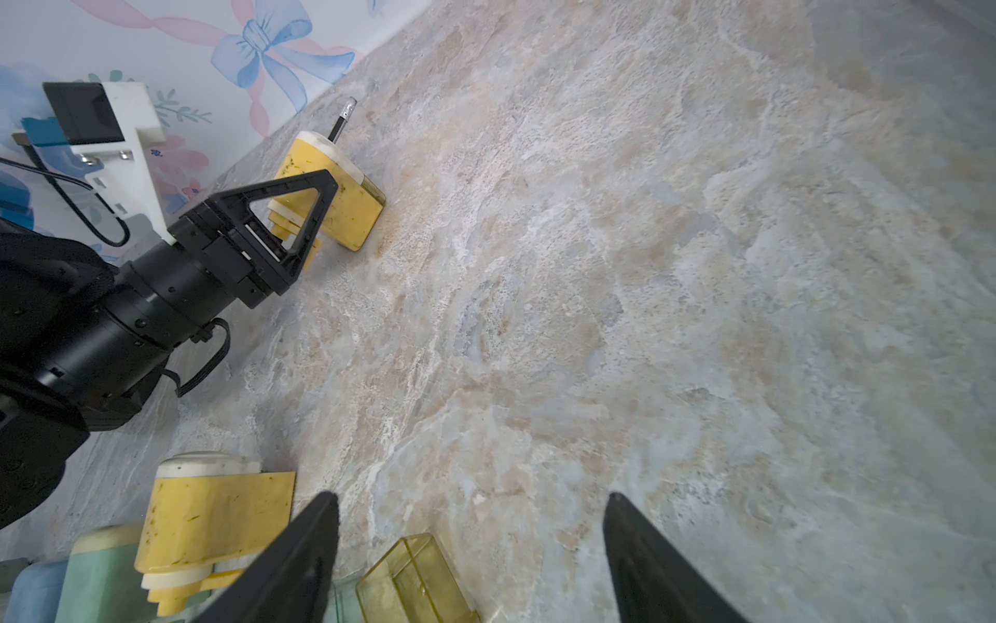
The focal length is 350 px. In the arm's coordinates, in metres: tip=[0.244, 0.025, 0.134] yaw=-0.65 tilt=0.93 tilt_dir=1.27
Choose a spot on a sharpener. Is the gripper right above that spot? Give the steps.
Sharpener: pixel (345, 211)
Where the gripper would land: (570, 488)
Gap right in the image ≈ -0.171 m
Gap up in the image ≈ 0.207 m
Image right, in the arm's axes = (cos(yaw), sin(yaw)) = (cos(-0.65), sin(-0.65)) = (0.796, -0.605)
Image up, in the arm's axes = (-sin(yaw), cos(yaw)) = (0.605, 0.796)
Move = gap right × image right + gap up × image up = -0.171 × (0.796, -0.605) + 0.207 × (0.605, 0.796) = (-0.011, 0.268) m
Goal = tip + move = (0.244, 0.025) + (-0.011, 0.268) = (0.233, 0.293) m
Distance to move = √((-0.011)² + 0.268²) = 0.268 m
Lined up (within 0.02 m)? 0.268 ≥ 0.02, so no
